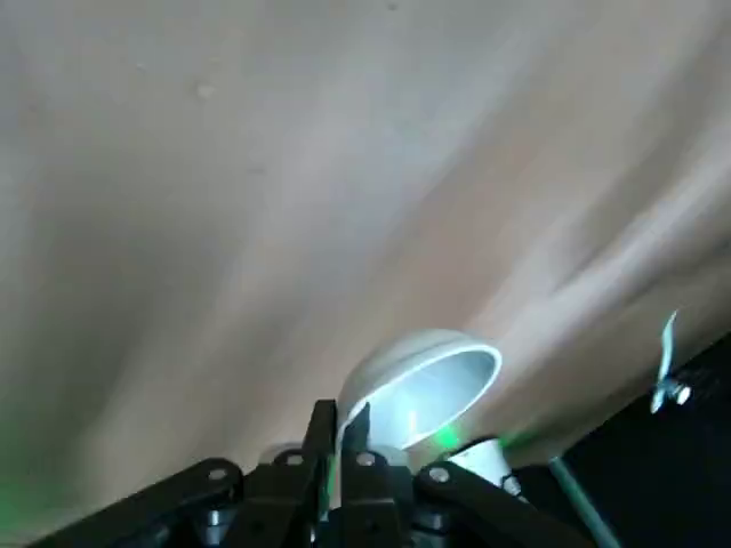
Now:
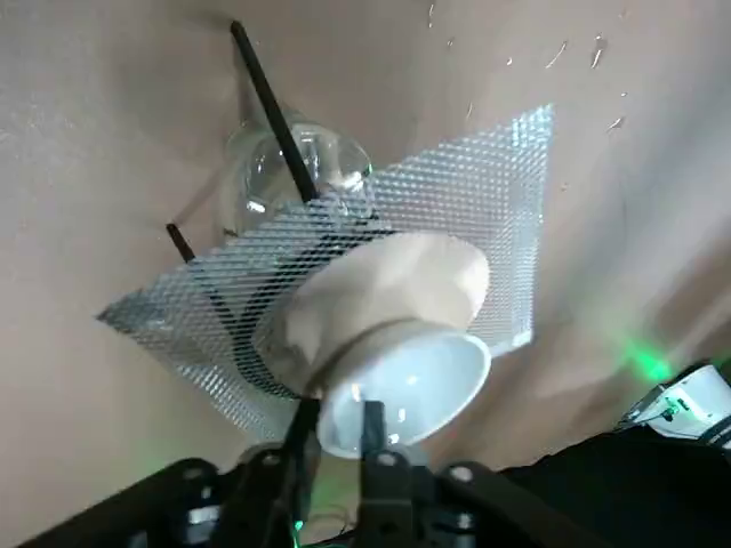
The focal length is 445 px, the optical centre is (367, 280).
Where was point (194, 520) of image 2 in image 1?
on the gripper
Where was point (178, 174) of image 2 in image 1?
out of view
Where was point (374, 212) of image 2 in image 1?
out of view
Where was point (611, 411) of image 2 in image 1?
hidden
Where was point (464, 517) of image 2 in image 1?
on the gripper
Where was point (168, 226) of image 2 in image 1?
out of view
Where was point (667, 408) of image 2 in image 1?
hidden
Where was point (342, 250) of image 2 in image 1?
out of view
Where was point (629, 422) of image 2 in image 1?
hidden
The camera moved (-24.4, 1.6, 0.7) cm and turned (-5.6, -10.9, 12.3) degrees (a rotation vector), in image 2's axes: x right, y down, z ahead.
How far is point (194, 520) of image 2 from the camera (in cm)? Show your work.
Match in image 1: it moves with the camera, so can't triangulate
Depth by eye: about 9.8 cm
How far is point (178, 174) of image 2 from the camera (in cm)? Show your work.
Match in image 1: out of view, so can't triangulate
Depth by eye: about 22.4 cm
